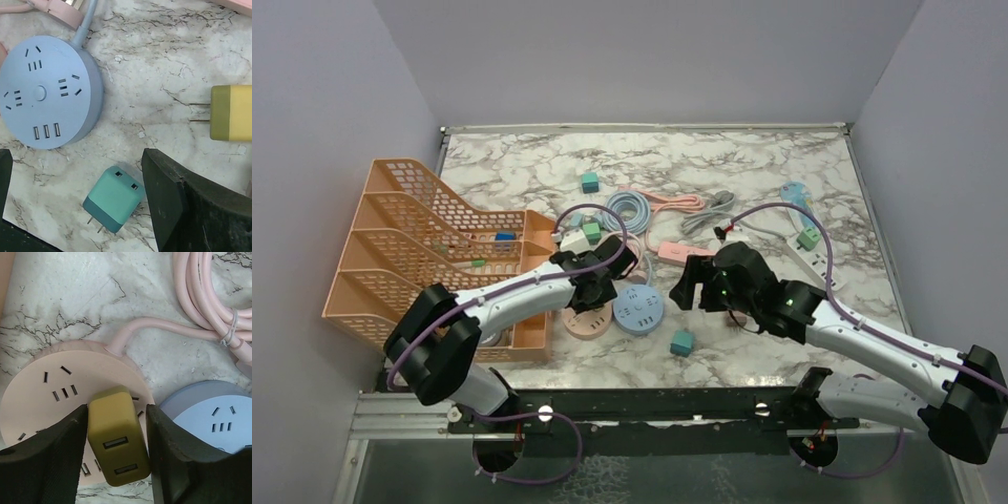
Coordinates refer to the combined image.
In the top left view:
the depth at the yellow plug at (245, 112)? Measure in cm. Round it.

21 cm

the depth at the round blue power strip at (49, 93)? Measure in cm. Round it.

25 cm

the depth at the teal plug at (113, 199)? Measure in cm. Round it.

25 cm

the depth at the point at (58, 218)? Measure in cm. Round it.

30 cm

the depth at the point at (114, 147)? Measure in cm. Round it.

27 cm

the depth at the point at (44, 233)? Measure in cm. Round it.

31 cm

